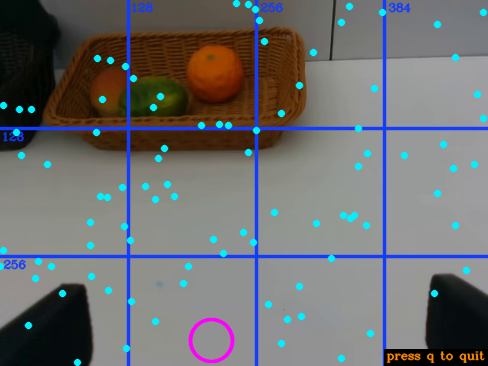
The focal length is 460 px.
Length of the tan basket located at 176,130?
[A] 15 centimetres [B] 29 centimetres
[B]

